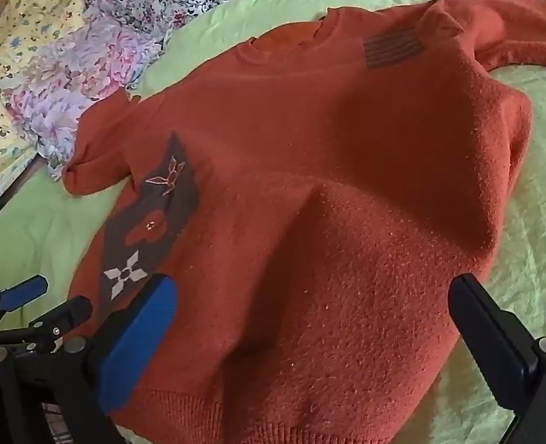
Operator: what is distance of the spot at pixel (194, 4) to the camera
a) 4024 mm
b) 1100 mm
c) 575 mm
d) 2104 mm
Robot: c)
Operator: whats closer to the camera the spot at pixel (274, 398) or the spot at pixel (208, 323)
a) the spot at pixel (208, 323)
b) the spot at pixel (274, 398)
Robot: b)
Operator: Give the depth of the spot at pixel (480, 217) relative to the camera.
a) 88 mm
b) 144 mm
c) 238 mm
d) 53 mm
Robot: b)
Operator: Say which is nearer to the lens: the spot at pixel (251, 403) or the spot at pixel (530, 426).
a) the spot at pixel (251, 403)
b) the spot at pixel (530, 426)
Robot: b)
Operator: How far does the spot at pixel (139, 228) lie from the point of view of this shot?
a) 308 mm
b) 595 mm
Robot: a)
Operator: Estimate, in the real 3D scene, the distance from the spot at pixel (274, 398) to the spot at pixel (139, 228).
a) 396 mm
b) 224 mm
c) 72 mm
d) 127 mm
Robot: b)
